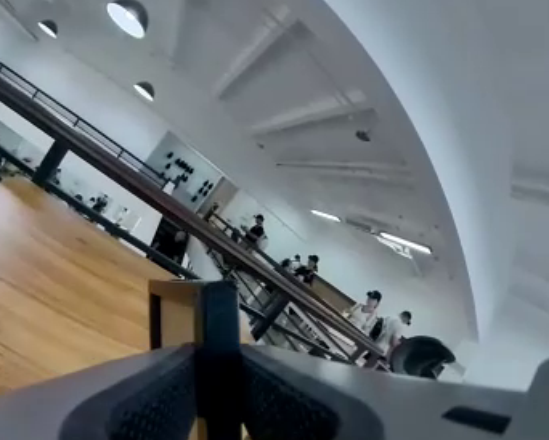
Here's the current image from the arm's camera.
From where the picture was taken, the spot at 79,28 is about three hundred twenty-four centimetres away.
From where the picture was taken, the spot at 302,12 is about one hundred six centimetres away.
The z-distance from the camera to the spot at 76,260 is forty-three centimetres.
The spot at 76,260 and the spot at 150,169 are five hundred sixty-two centimetres apart.
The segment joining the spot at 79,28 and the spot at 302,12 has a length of five hundred fifty-three centimetres.
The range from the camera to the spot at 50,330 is twenty-four centimetres.
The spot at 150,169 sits five hundred twenty-seven centimetres from the camera.
